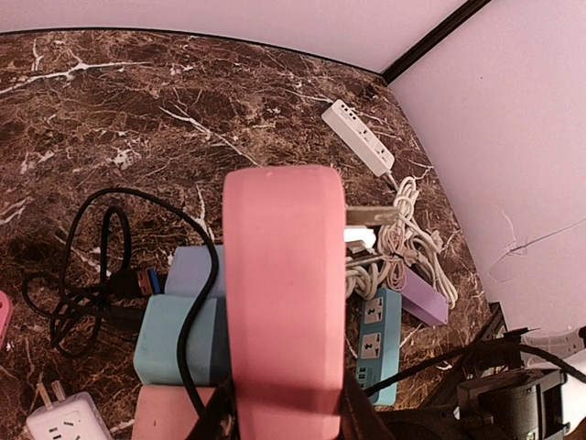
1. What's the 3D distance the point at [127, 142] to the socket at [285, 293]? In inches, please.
Approximately 13.2 inches
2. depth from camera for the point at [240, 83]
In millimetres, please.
Approximately 471 millimetres
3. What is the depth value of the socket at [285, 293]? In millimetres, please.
Approximately 75 millimetres
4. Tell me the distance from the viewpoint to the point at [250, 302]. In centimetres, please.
Approximately 7.5 centimetres
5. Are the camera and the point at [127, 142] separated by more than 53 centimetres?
No
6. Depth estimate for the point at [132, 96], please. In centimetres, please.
Approximately 35.6 centimetres
